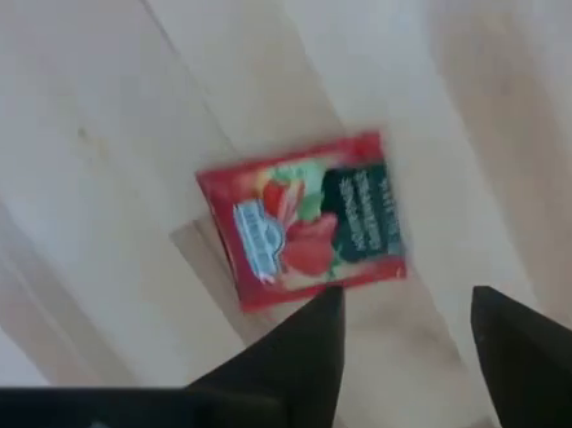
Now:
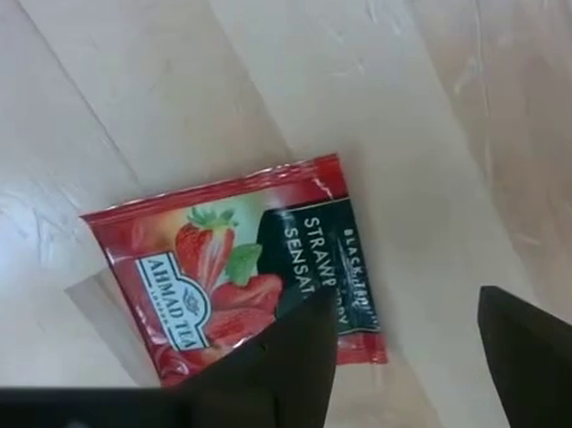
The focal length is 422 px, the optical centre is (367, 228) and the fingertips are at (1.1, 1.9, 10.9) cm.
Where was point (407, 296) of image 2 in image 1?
[422, 227]
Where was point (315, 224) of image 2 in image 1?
[361, 178]
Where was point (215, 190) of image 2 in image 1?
[291, 155]
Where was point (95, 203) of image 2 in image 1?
[200, 166]
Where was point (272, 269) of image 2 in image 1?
[330, 210]
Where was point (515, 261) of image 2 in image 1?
[492, 201]
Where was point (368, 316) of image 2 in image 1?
[394, 244]
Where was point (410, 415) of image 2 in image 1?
[422, 316]
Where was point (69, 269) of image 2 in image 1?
[175, 217]
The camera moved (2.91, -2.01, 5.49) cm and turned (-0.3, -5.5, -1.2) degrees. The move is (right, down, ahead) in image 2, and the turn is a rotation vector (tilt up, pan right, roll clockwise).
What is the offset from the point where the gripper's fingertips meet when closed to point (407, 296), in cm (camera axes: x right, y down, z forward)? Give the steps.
Same point in image 1: (422, 227)
Lens distortion: small
With the camera's turn undone = (422, 227) rotated by (0.3, 5.5, 1.2) degrees = (464, 226)
Parallax in y = 226 - 296 = -70 px
Pixels from centre = 226 - 228 = -2 px
Depth = (focal length · move down - pixels from centre · move ahead) / parallax = (422 · (-2.01) - (-2) · 5.49) / (-70) = (-848.22 - (-10.98)) / (-70) = -837.24 / (-70) = 12.0 cm
Right of the camera = (x - centre x) · depth / focal length = (407 - 367) · 12.0 / 422 = 1.1 cm
Down from the camera = (y - centre y) · depth / focal length = (296 - 228) · 12.0 / 422 = 1.9 cm
From the fingertips = (right, down, depth) - fingertips = (1.1, 1.9, 12.0) - (1.1, 1.9, 10.9) = (0.0, 0.0, 1.1) cm
Between the fingers? maybe
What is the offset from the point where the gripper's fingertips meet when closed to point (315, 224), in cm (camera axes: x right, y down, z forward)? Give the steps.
Same point in image 1: (361, 178)
Lens distortion: small
With the camera's turn undone = (361, 178) rotated by (0.3, 5.5, 1.2) degrees = (403, 176)
Parallax in x = 403 - 315 = 88 px
Pixels from centre = 403 - 367 = 36 px
Depth = (focal length · move right - pixels from centre · move ahead) / parallax = (422 · 2.91 - 36 · 5.49) / 88 = (1228.02 - 197.64) / 88 = 1030.38 / 88 = 11.7 cm
Right of the camera = (x - centre x) · depth / focal length = (315 - 367) · 11.7 / 422 = -1.4 cm
Down from the camera = (y - centre y) · depth / focal length = (224 - 228) · 11.7 / 422 = -0.1 cm
From the fingertips = (right, down, depth) - fingertips = (-1.4, -0.1, 11.7) - (1.1, 1.9, 10.9) = (-2.5, -2.0, 0.8) cm
Between the fingers? maybe
